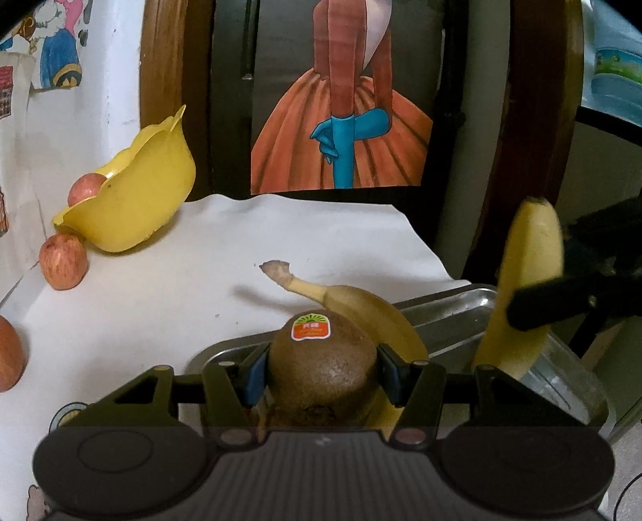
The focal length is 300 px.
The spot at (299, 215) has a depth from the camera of 428 mm.
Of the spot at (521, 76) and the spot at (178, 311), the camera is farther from the spot at (521, 76).
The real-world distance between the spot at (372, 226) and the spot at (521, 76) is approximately 725 mm.
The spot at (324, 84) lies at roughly 651 mm from the camera.
